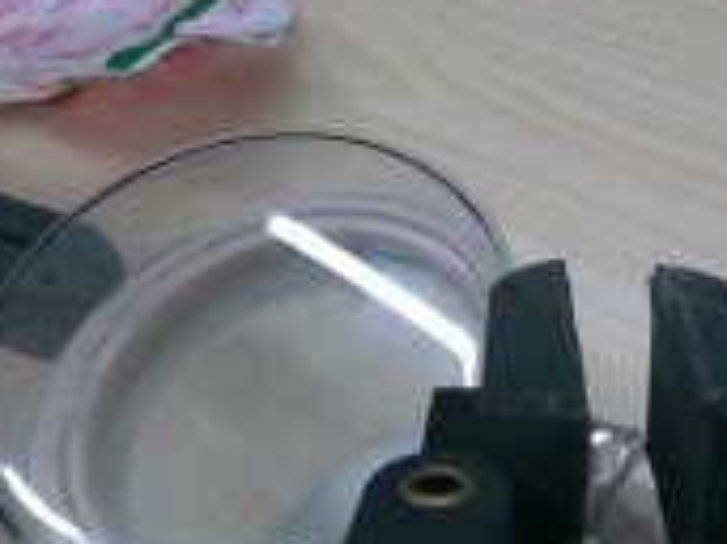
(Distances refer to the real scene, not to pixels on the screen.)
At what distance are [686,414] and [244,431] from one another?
83mm

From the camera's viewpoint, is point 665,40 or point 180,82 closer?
point 665,40

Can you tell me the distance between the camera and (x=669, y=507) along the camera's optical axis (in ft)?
0.283

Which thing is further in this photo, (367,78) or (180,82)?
(180,82)

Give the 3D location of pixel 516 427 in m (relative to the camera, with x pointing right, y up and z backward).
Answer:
(0.013, -0.013, -0.074)

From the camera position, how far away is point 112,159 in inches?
13.70

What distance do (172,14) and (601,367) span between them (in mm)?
188

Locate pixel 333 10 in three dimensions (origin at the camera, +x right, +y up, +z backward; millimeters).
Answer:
(-10, 103, -373)

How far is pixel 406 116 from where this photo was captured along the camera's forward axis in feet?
1.045

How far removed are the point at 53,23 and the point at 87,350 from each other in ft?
0.807

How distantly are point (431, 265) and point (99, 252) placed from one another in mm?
51

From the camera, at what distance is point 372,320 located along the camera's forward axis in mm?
149

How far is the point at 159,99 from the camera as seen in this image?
0.364 metres

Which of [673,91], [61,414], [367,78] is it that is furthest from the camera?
[367,78]

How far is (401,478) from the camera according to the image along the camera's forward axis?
72mm

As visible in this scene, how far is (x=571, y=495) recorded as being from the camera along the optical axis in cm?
7.4

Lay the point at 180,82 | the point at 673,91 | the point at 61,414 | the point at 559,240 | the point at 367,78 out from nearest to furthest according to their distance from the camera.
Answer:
the point at 61,414, the point at 559,240, the point at 673,91, the point at 367,78, the point at 180,82

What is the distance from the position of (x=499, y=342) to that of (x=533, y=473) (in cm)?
1.6

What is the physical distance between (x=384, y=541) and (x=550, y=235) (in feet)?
0.688

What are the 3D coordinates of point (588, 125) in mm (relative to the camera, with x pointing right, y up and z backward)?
(73, 47, -291)

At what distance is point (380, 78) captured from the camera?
33.7cm

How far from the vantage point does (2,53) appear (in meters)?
0.355

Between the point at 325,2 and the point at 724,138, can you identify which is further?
the point at 325,2
